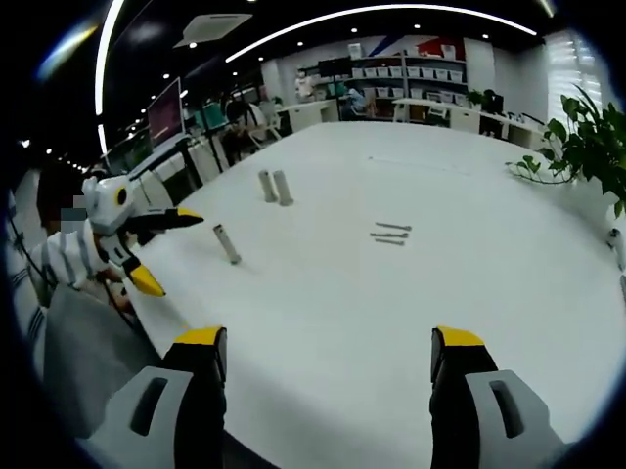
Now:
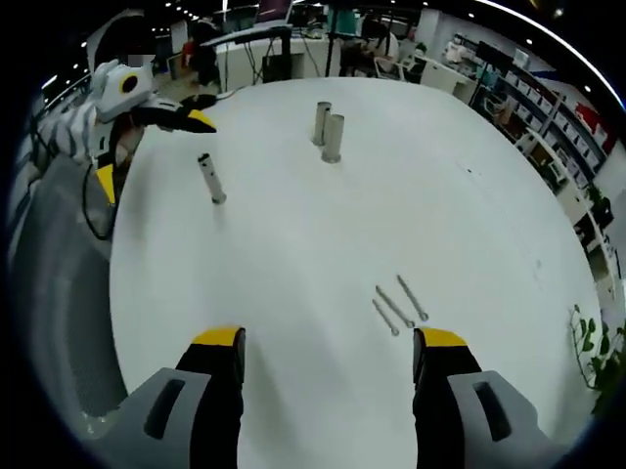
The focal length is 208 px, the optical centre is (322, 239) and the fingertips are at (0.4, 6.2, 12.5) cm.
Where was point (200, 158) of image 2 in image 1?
[216, 227]
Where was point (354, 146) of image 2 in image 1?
[298, 188]
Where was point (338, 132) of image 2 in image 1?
[284, 182]
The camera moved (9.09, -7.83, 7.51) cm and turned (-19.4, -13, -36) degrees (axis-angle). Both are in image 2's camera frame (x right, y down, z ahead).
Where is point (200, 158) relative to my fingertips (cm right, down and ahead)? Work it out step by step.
Same point in image 1: (216, 227)
Lens distortion: too large to triangulate
Estimated depth ≈ 16.2 cm
Right of the camera ≈ -11.6 cm
Down from the camera ≈ -7.7 cm
From the fingertips = (right, down, depth) − fingertips = (-11.6, -7.7, 16.2) − (0.4, 6.2, 12.5) = (-12.0, -13.9, 3.7) cm
Between the fingers? no
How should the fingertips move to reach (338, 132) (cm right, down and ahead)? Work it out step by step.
Same point in image 1: (284, 182)
Lens distortion: small
With the camera's turn undone = (284, 182) rotated by (19.4, 13, 36) degrees = (399, 100)
Shift in x = 399 − 338 = 61 px
Pixels from centre = 399 − 322 = 77 px
Depth = (focal length × move right − pixels from centre × move ahead) ÷ shift = (208 × 9.09 − 77 × 7.51) ÷ 61 = (1890.72 − 578.27) ÷ 61 = 1312.45 ÷ 61 = 21.5 cm
Right of the camera ≈ 1.8 cm
Down from the camera ≈ -12.2 cm
From the fingertips = (right, down, depth) − fingertips = (1.8, -12.2, 21.5) − (0.4, 6.2, 12.5) = (1.4, -18.4, 9.0) cm
Between the fingers? no
